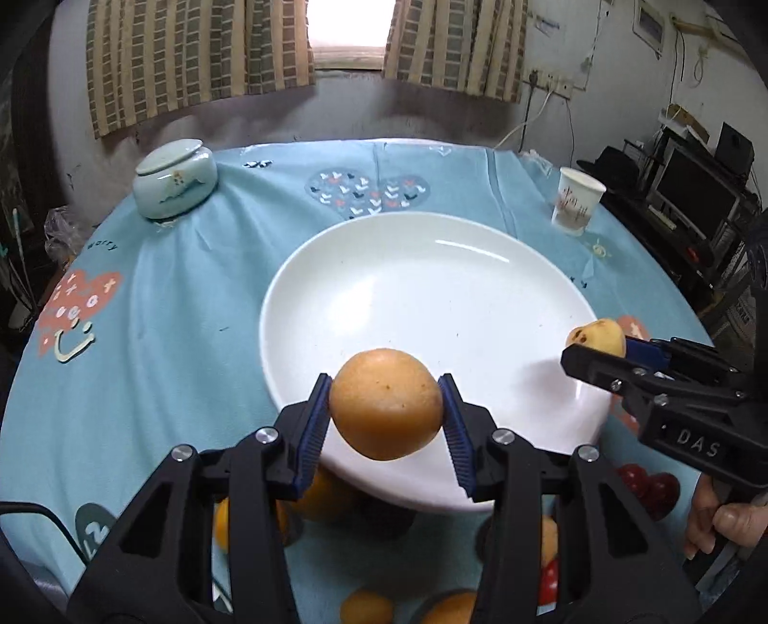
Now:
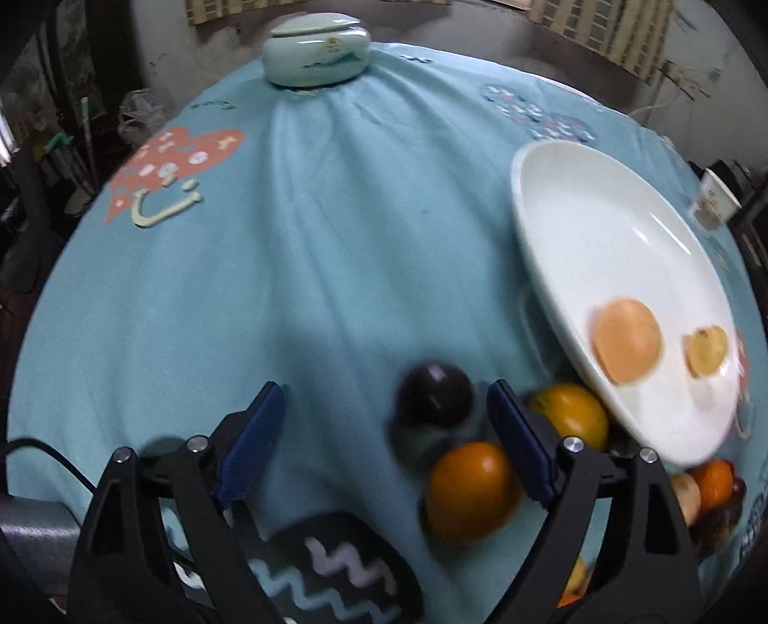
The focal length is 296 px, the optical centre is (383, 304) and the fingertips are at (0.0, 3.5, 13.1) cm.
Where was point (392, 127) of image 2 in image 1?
[218, 251]
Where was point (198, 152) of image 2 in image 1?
[92, 295]
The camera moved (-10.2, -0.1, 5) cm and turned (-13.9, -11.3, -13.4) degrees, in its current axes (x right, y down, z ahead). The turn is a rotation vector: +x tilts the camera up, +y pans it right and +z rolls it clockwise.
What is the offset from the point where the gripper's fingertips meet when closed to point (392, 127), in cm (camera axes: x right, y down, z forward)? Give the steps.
In image 1: (218, 251)
Lens distortion: too large to triangulate
Estimated depth ≈ 22.3 cm
Right of the camera ≈ 0.7 cm
Down from the camera ≈ -15.3 cm
Offset = (right, down, depth) - fingertips = (0.7, -15.3, 22.3) - (0.0, 3.5, 13.1) = (0.7, -18.8, 9.2) cm
Between the fingers? no
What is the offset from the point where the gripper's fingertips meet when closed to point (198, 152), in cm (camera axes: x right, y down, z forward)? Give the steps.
In image 1: (92, 295)
Lens distortion: too large to triangulate
Estimated depth ≈ 20.1 cm
Right of the camera ≈ -16.6 cm
Down from the camera ≈ -13.6 cm
Offset = (right, down, depth) - fingertips = (-16.6, -13.6, 20.1) - (0.0, 3.5, 13.1) = (-16.6, -17.1, 7.0) cm
Between the fingers? no
